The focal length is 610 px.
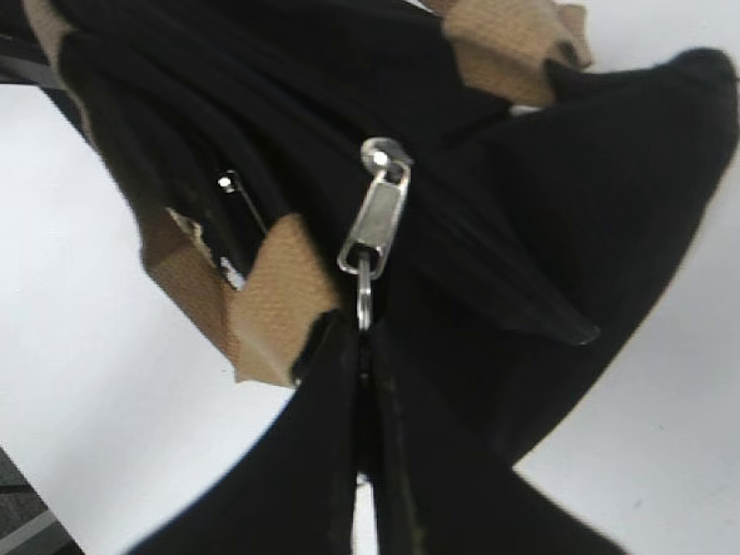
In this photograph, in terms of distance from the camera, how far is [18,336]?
16.28 inches

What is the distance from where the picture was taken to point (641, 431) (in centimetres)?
28.7

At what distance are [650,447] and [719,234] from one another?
10.2 centimetres

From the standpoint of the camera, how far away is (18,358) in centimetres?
41.2

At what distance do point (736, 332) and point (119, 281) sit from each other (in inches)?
13.44

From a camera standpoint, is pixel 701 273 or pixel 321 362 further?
pixel 701 273

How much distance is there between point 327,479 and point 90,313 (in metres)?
0.367

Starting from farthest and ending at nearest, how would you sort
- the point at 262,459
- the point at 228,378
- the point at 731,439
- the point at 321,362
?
the point at 228,378, the point at 731,439, the point at 321,362, the point at 262,459

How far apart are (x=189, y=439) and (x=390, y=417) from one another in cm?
31.4

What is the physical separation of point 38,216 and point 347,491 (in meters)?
0.417

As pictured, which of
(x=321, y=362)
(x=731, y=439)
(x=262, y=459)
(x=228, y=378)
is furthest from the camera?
(x=228, y=378)

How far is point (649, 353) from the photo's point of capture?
0.288 meters

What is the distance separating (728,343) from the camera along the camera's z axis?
27.7cm

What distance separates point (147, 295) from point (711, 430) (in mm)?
313

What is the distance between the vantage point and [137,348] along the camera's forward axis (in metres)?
0.383

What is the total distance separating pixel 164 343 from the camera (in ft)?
1.241

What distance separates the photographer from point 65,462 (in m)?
0.392

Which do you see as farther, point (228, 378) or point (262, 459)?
point (228, 378)

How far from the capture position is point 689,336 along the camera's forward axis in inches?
11.12

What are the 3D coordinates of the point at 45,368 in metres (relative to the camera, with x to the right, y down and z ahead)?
(-0.209, 0.059, 0.404)

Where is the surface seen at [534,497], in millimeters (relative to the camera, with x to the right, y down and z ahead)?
(18, 24, 68)

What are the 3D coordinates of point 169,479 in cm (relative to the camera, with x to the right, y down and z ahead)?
(-11.8, 11.9, 37.2)
